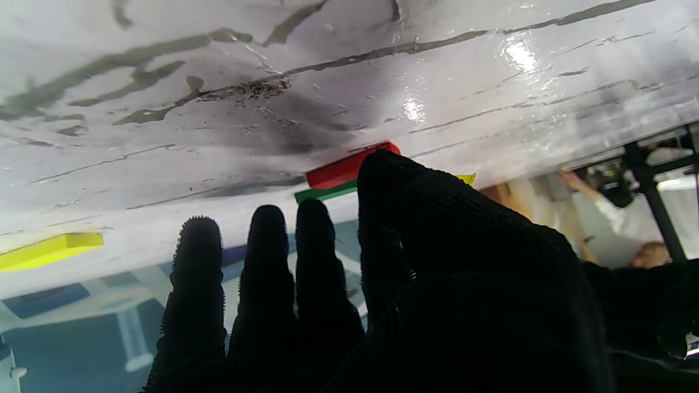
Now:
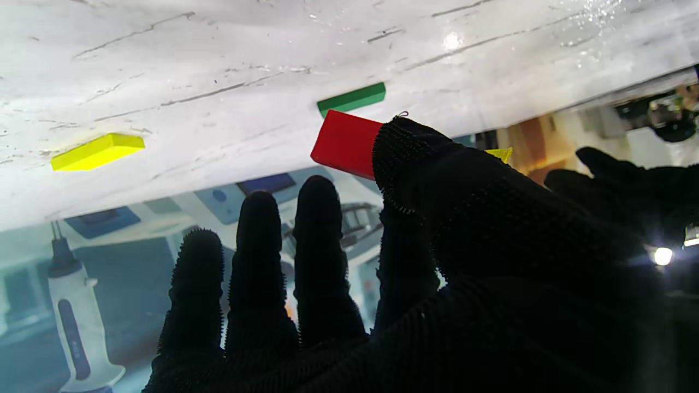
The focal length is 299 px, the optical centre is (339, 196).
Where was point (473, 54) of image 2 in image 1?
[443, 153]
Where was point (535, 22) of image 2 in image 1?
[498, 130]
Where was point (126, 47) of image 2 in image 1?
[93, 172]
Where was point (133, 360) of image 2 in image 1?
out of view
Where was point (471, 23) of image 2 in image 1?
[443, 135]
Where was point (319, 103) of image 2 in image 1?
[296, 194]
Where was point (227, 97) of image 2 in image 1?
[201, 198]
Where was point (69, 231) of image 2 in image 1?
[3, 311]
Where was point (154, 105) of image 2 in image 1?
[119, 210]
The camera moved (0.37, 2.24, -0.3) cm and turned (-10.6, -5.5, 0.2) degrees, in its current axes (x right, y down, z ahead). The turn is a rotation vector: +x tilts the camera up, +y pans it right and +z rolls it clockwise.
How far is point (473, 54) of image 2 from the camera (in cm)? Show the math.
In image 1: (443, 153)
Lens distortion: small
Without the rotation = (443, 153) rotated by (10.6, 5.5, -0.2) degrees = (482, 91)
Shift in y = 91 - 54 = 37 px
Pixels from centre = 91 - 196 = -105 px
Depth = (focal length * move down - pixels from centre * move ahead) / shift = (299 * 2.24 - (-105) * (-0.3)) / 37 = (669.76 - 31.5) / 37 = 638.26 / 37 = 17.3 cm
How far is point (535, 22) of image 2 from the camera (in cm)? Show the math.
In image 1: (498, 130)
Lens distortion: small
Without the rotation = (498, 130) rotated by (10.6, 5.5, -0.2) degrees = (549, 62)
Shift in y = 62 - 22 = 40 px
Pixels from centre = 62 - 196 = -134 px
Depth = (focal length * move down - pixels from centre * move ahead) / shift = (299 * 2.24 - (-134) * (-0.3)) / 40 = (669.76 - 40.2) / 40 = 629.56 / 40 = 15.7 cm
